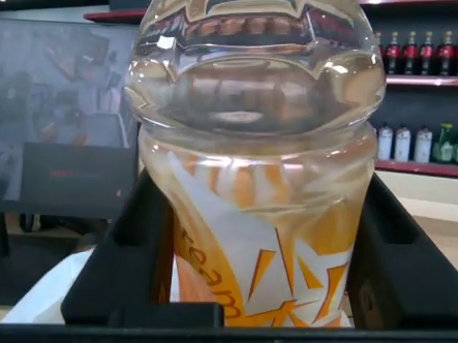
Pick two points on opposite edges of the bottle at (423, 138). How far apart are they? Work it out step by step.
Actual span: about 17.4 cm
Opposite edges: (421, 162), (425, 126)
Span in the image = sqrt((425 - 421)^2 + (162 - 126)^2) = 36 px
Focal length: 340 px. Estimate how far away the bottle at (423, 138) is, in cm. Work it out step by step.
Depth = focal length * actual span / span in the image = 340 * 17.4 / 36 = 164.3 cm
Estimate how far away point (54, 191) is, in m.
0.48
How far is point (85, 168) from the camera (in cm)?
47.8
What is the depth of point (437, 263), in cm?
7.4
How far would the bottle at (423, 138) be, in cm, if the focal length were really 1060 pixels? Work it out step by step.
Depth = focal length * actual span / span in the image = 1060 * 17.4 / 36 = 512.3 cm
